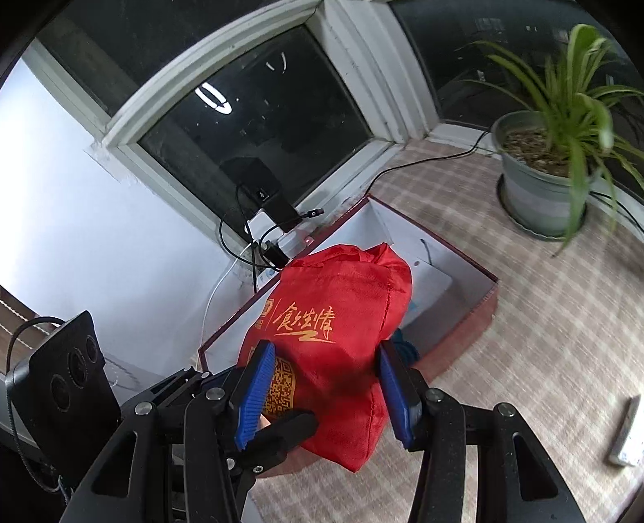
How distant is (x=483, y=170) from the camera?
13.52 inches

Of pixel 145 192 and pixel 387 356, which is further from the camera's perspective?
pixel 145 192

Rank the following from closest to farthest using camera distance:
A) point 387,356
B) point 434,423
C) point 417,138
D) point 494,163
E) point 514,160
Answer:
point 434,423
point 387,356
point 514,160
point 494,163
point 417,138

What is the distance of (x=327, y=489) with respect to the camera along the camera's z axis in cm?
20.4

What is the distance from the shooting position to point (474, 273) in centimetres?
18.7

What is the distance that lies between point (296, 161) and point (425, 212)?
0.818ft

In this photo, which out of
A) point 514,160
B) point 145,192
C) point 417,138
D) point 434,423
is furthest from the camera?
point 417,138

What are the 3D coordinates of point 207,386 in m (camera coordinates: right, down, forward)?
(-0.079, 0.084, 0.145)

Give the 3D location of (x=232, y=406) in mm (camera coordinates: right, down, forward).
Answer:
(-29, 46, 68)

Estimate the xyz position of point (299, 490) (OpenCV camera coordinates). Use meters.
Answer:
(-0.029, 0.280, 0.215)

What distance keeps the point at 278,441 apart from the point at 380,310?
7.8 centimetres

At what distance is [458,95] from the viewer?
344mm

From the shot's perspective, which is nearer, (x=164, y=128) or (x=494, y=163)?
(x=164, y=128)

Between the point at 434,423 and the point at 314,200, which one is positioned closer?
the point at 434,423

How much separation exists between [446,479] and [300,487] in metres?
0.295

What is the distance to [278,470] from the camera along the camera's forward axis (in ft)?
0.630

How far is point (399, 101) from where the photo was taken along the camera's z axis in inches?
15.96

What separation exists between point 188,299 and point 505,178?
0.504 m

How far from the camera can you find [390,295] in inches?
4.70

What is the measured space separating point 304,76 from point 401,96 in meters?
0.184

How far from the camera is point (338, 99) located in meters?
0.425

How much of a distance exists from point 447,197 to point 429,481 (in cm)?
39.2

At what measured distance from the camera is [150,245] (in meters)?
0.308
